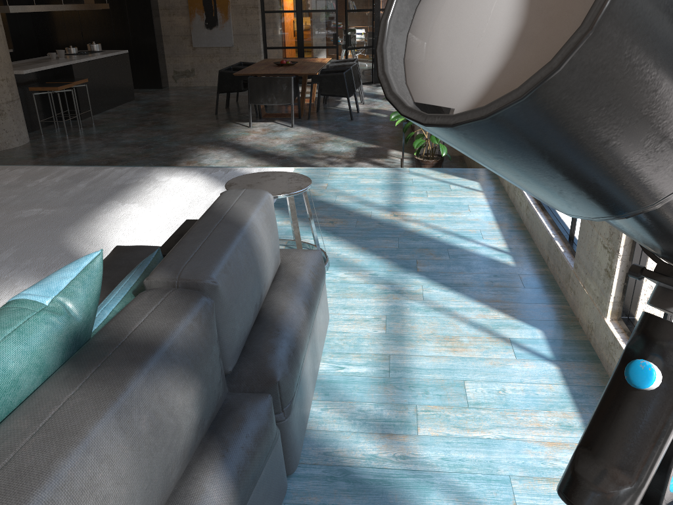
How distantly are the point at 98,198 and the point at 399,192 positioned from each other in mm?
2253

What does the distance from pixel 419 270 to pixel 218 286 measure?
1.75 m

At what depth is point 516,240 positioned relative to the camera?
3.49m

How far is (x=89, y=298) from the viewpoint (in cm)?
127

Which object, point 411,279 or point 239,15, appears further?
point 239,15

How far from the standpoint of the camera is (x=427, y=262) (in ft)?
10.6

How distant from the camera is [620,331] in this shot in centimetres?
222

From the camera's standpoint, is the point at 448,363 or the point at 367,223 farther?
the point at 367,223

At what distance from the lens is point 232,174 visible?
16.1ft

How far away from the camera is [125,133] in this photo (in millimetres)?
8778

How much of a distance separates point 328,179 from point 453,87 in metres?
4.51

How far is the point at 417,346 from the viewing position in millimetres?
2455

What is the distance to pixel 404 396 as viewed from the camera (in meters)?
2.15

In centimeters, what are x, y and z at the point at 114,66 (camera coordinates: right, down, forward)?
(-414, -347, 1088)

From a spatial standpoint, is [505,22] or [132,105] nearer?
[505,22]

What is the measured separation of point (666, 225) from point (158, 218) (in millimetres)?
3871

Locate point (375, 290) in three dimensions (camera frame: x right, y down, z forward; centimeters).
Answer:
(20, 19, 294)

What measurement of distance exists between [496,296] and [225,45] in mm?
11691

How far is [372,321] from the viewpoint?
8.72 ft

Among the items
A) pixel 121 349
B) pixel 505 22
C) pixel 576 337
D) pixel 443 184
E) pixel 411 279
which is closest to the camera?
pixel 505 22

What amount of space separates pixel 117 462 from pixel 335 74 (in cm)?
868

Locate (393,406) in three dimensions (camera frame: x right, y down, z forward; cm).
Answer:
(20, 56, 210)

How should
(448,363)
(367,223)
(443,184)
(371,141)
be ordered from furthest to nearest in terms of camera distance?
(371,141) > (443,184) > (367,223) > (448,363)
